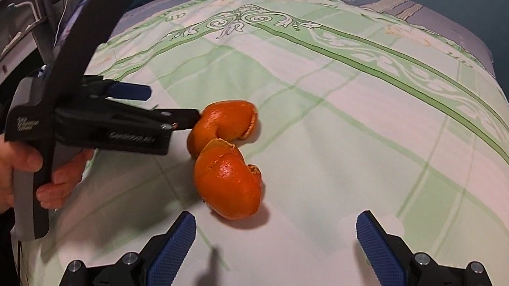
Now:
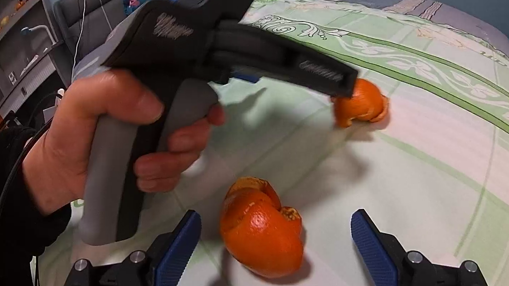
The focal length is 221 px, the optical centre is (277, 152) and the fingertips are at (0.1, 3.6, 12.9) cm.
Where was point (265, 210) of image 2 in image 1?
[231, 161]
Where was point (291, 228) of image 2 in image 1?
[252, 179]
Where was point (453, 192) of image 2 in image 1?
[396, 163]
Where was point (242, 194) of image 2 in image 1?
[213, 148]
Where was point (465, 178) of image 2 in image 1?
[409, 154]
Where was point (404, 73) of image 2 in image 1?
[365, 64]
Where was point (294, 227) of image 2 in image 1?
[255, 179]
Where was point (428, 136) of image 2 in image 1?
[378, 116]
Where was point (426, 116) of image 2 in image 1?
[379, 101]
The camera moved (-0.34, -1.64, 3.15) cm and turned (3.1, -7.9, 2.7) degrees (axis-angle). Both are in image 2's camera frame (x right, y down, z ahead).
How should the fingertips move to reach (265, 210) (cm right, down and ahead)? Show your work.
Same point in image 1: (231, 161)
Lens distortion: small
Corrected for the turn = (231, 161) rotated by (-3.1, 7.9, -2.7) degrees = (263, 174)
Shift in y = 174 − 210 = -36 px
Pixels from centre = 174 − 152 = 22 px
Depth = (focal length × move down − pixels from centre × move ahead) ÷ shift = (221 × (-1.64) − 22 × 3.15) ÷ (-36) = (-362.44 − 69.3) ÷ (-36) = -431.74 ÷ (-36) = 12.0 cm
Right of the camera = (x − centre x) × depth ÷ focal length = (265 − 277) × 12.0 ÷ 221 = -0.7 cm
Down from the camera = (y − centre y) × depth ÷ focal length = (210 − 152) × 12.0 ÷ 221 = 3.1 cm
Offset = (right, down, depth) − fingertips = (-0.7, 3.1, 12.0) − (0.1, 3.6, 12.9) = (-0.8, -0.5, -0.9) cm
Would the fingertips close on that exact spot? yes
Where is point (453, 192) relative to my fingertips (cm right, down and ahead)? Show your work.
Same point in image 1: (396, 163)
Lens distortion: too large to triangulate
Estimated depth ≈ 12.2 cm
Right of the camera ≈ 13.0 cm
Down from the camera ≈ 2.9 cm
Offset = (right, down, depth) − fingertips = (13.0, 2.9, 12.2) − (0.1, 3.6, 12.9) = (12.9, -0.7, -0.7) cm
Would the fingertips close on that exact spot? no
